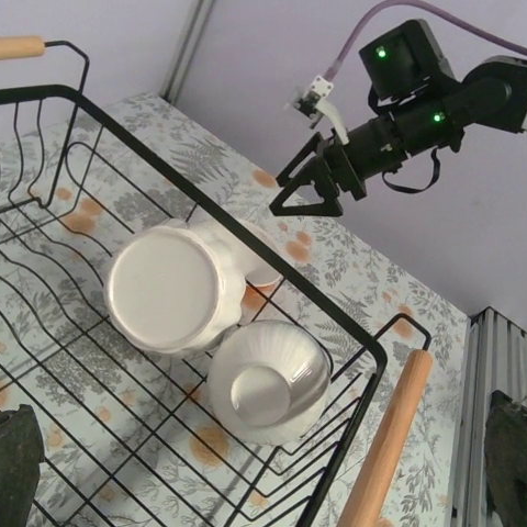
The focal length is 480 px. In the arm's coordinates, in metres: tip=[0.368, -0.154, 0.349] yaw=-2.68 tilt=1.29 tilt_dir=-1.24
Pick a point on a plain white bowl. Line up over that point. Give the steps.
Plain white bowl: at (270, 367)
Going straight down, the gripper lands: below the picture
Offset right in the picture ≈ 0.114 m
Offset up in the picture ≈ 0.193 m
Picture right, in the arm's axes = (cos(yaw), sin(yaw)) = (cos(-2.68), sin(-2.68)) = (-0.895, -0.445)
Picture up, in the arm's axes = (-sin(yaw), cos(yaw)) = (0.445, -0.895)
Move = offset right * picture right + offset up * picture up = 0.114 * (-0.895, -0.445) + 0.193 * (0.445, -0.895) = (-0.016, -0.223) m
Target = tip + move = (0.368, -0.154) + (-0.016, -0.223) = (0.352, -0.377) m
Length of the move = sqrt((-0.016)^2 + (-0.223)^2) = 0.224 m
Lined up before moving (within 0.02 m)? 0.224 >= 0.02, so no
